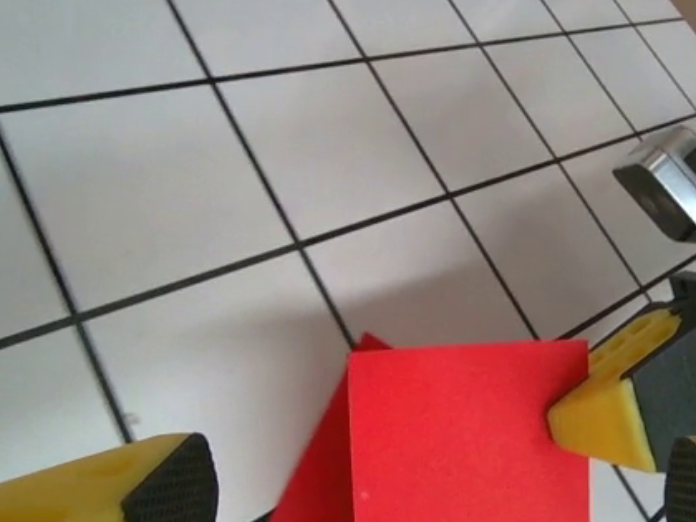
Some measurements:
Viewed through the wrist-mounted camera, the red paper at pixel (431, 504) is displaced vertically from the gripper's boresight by 0.114 metres down.
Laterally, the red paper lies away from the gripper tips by 0.002 metres to the left.
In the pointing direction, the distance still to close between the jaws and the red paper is 0.091 metres.
